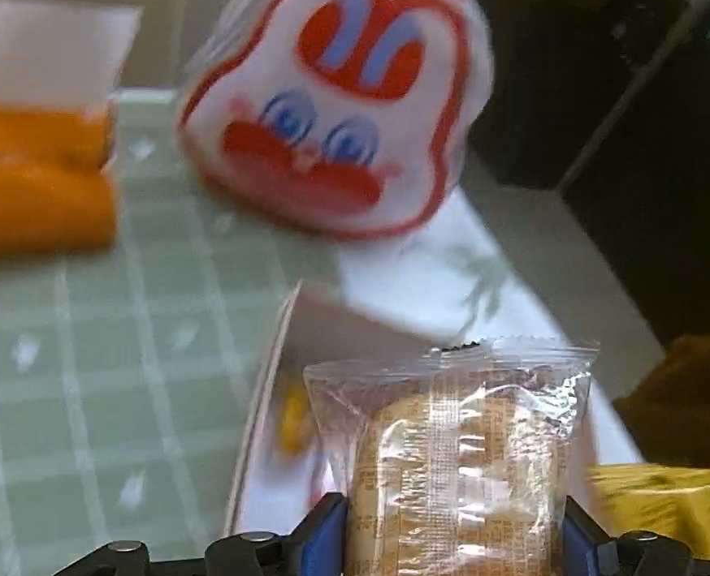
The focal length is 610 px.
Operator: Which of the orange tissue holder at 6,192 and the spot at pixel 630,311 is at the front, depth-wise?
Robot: orange tissue holder at 6,192
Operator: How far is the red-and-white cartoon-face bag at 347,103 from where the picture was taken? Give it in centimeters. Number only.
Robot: 39.9
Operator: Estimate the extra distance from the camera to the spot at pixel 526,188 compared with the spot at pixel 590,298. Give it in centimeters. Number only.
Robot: 39.0
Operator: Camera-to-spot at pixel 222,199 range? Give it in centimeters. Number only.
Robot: 44.7
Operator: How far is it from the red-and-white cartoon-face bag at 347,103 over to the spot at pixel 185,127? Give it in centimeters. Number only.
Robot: 12.2
